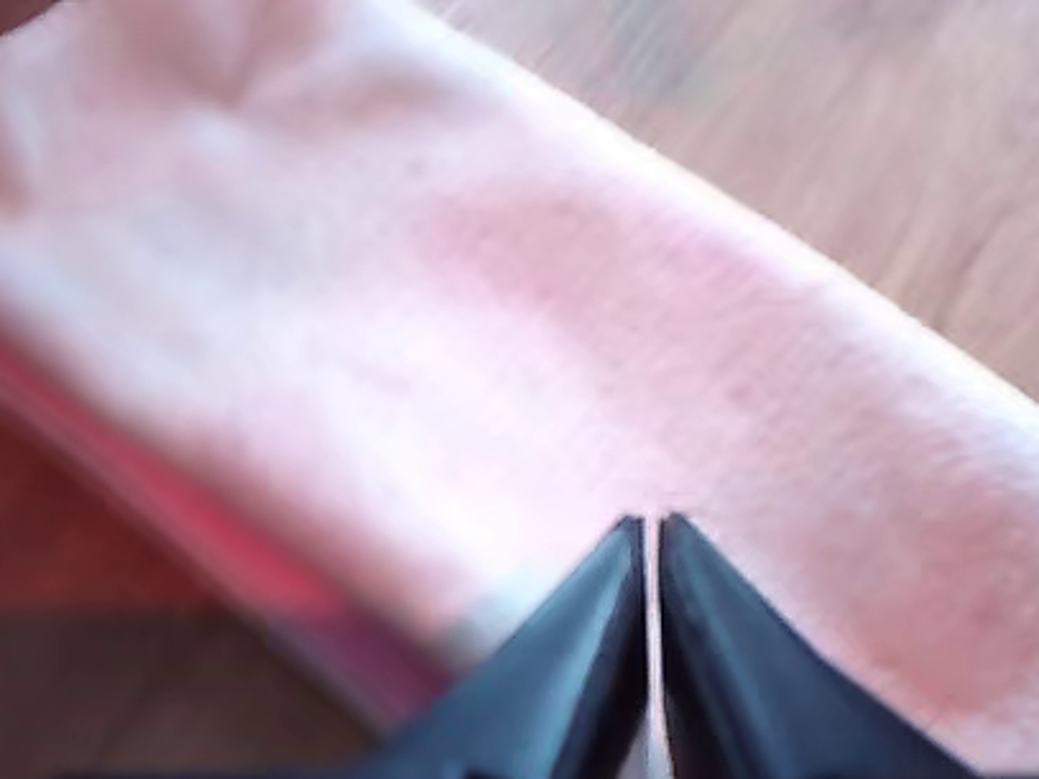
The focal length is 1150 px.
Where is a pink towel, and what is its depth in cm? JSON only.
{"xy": [371, 317], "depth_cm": 21.9}
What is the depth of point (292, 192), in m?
0.234
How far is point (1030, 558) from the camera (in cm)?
20.3
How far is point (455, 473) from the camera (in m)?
0.205
